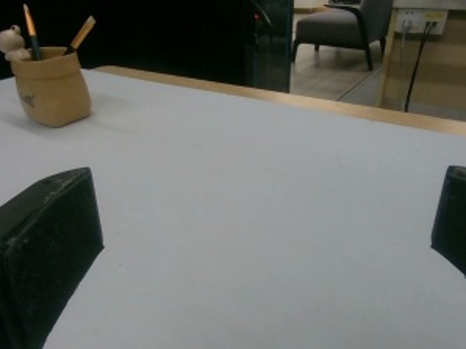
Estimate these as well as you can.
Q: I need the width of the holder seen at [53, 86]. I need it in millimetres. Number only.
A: 76
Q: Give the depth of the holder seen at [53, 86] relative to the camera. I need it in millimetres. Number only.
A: 380
